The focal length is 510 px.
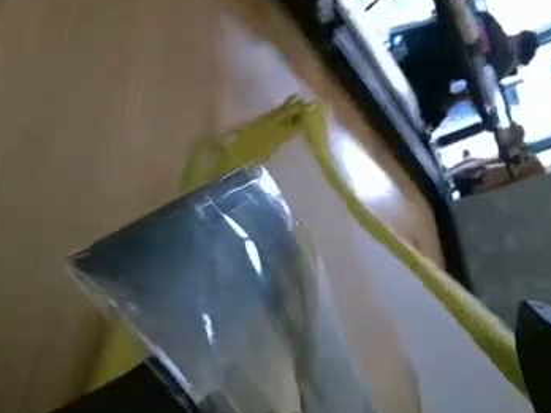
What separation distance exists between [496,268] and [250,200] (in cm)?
169.8

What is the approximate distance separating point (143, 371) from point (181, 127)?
0.433 ft

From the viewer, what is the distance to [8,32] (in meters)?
0.145

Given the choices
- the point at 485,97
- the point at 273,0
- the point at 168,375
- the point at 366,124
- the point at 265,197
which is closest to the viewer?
the point at 168,375

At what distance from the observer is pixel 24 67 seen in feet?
0.474

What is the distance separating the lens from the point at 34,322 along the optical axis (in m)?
0.119

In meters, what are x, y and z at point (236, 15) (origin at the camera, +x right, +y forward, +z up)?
(-0.018, 0.273, 0.097)

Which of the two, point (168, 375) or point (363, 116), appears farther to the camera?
point (363, 116)

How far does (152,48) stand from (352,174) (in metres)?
0.187

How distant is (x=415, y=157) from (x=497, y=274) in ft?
4.184

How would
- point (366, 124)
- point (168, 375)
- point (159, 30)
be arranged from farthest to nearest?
point (366, 124) > point (159, 30) > point (168, 375)

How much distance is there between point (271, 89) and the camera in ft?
0.912

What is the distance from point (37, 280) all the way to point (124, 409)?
7.0cm

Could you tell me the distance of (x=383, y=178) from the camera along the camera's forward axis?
1.405 ft

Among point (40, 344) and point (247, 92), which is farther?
point (247, 92)

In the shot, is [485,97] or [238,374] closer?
[238,374]

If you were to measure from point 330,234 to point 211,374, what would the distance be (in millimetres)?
205

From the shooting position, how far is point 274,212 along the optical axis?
102 millimetres

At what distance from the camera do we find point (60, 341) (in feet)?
0.403

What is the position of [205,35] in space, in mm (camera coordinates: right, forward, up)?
(-30, 236, 74)

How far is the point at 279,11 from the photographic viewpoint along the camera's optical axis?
334mm

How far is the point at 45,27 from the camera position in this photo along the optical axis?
156 millimetres

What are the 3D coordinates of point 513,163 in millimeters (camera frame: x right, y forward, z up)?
(1287, 2653, 235)
